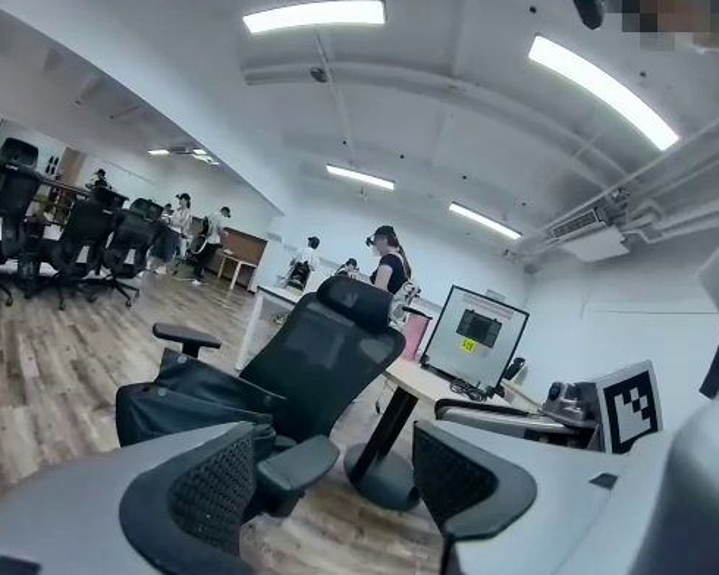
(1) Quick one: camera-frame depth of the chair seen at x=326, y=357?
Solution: 2.7 ft.
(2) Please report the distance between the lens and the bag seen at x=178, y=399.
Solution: Somewhere near 1.2 ft.
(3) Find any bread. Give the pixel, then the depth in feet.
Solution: I can't see the bread here.
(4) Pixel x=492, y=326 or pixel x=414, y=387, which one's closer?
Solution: That's pixel x=414, y=387.
